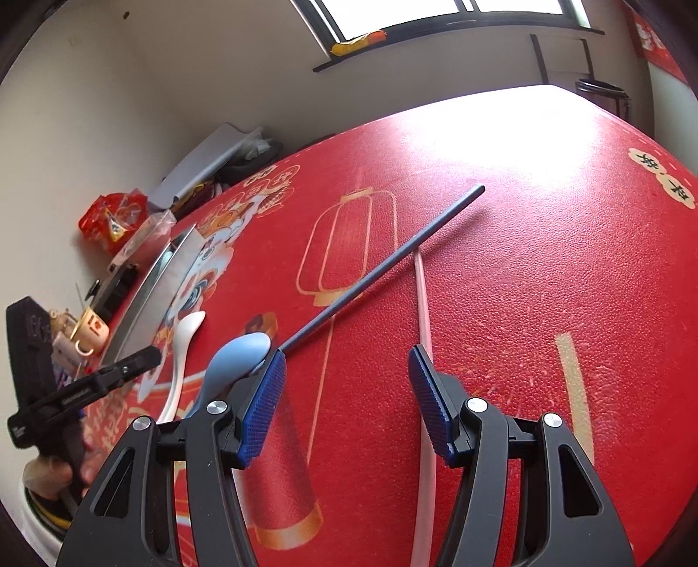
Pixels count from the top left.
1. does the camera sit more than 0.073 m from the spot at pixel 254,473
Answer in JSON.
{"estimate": true}
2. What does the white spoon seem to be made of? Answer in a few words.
Smooth plastic or ceramic
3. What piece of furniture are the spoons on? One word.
Table
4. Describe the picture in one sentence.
A black gripper with blue fingertip pads reaches over a shiny red decorated table holding spoons and chopsticks, with a second gripper held by a hand at the left.
